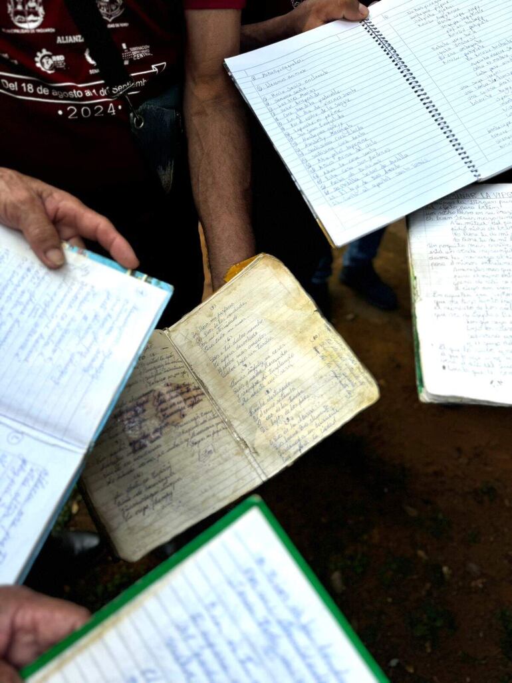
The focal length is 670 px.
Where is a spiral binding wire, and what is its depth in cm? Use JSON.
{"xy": [421, 94], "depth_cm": 84.6}
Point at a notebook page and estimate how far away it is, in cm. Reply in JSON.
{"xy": [349, 128], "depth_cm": 83.3}
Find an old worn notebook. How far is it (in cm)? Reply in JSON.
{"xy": [222, 408], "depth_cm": 77.9}
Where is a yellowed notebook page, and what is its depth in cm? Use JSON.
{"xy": [163, 455], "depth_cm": 75.6}
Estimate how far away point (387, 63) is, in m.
0.86
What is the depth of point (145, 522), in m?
0.72
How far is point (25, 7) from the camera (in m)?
0.78
